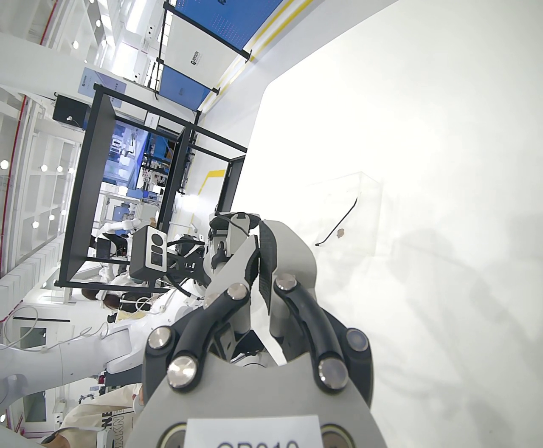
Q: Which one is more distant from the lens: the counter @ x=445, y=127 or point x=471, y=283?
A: The counter @ x=445, y=127, by depth.
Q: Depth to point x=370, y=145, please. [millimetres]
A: Maybe 285 millimetres.
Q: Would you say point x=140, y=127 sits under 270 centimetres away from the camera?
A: Yes.
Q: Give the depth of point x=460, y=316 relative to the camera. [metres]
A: Approximately 0.171 metres.
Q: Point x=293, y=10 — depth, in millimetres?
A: Somewhere near 2231 millimetres.
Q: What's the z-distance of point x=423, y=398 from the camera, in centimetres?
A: Depth: 17.6 centimetres.
